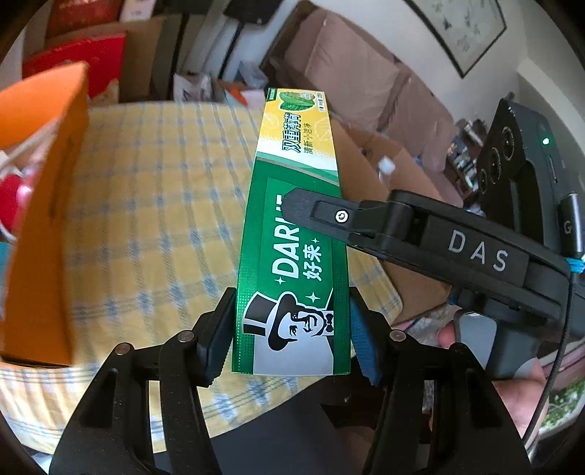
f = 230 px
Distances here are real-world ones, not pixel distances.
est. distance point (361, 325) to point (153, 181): 228mm
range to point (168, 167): 217mm
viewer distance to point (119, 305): 132mm
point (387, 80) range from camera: 885mm
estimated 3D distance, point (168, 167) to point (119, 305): 155mm
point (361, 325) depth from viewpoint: 86mm
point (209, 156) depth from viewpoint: 252mm
